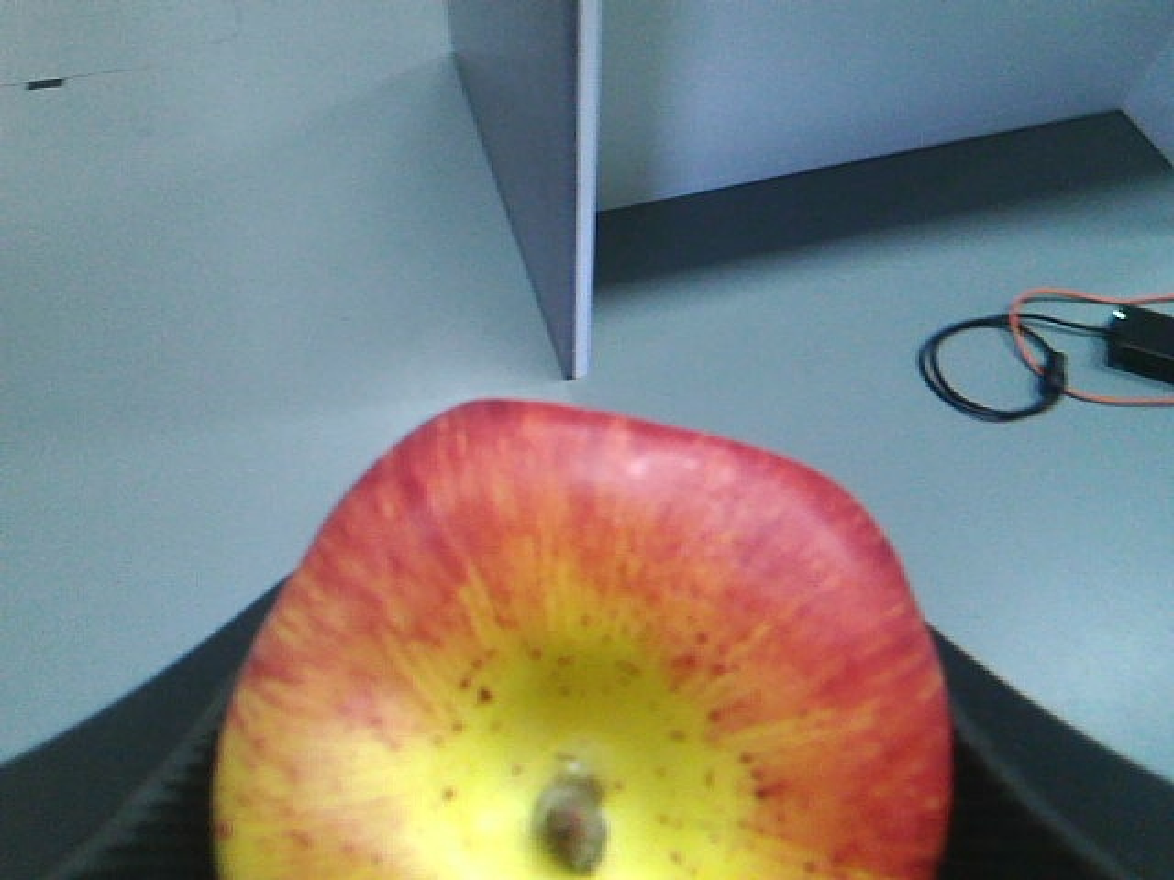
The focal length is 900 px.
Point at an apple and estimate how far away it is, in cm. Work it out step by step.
Location: (580, 640)
Endpoints: (255, 639), (929, 639)
Apparent span = 929 − 255 = 674 px
Actual span ≈ 6.1 cm
Depth = focal length × actual span ÷ apparent span = 900 × 6.1 ÷ 674 = 8.1 cm
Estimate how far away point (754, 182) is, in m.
1.55
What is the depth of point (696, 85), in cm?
134.0
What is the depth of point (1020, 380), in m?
1.34
